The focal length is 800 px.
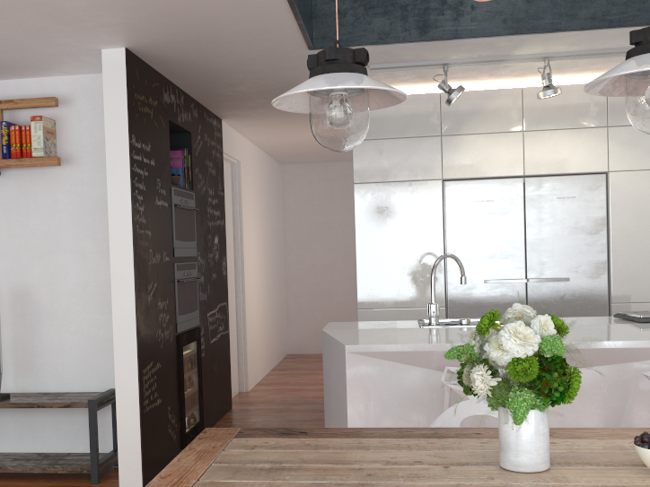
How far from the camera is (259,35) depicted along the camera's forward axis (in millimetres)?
4317

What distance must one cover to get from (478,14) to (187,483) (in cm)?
337

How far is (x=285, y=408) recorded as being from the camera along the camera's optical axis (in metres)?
6.78

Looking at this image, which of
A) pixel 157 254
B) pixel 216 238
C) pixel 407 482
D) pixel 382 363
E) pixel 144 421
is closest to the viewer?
pixel 407 482

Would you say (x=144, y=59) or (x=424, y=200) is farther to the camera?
(x=424, y=200)

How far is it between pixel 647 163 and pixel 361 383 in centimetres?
295

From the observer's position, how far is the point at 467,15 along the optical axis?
4551mm

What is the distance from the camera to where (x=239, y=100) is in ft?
20.0

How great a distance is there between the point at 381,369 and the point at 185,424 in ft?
6.26

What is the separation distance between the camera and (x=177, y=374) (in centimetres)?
517

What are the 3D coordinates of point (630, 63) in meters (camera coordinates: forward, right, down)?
(2.06, 0.76, -0.45)

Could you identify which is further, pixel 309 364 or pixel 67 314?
pixel 309 364

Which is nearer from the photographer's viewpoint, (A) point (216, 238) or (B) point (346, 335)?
(B) point (346, 335)

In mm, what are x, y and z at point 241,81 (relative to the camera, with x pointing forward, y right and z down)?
(5409, -563, -1095)

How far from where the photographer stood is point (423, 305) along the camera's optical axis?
5772 millimetres

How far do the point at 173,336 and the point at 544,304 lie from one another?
2.60 m

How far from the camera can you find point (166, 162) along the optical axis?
16.8ft

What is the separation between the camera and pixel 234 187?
7674mm

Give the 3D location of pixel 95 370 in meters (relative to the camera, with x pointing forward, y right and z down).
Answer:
(4.98, -1.47, 0.81)

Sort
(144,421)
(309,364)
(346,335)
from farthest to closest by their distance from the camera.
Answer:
(309,364)
(144,421)
(346,335)

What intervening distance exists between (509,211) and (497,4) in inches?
65.3

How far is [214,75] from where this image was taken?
5213 mm

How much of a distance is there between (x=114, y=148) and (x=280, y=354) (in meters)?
5.78
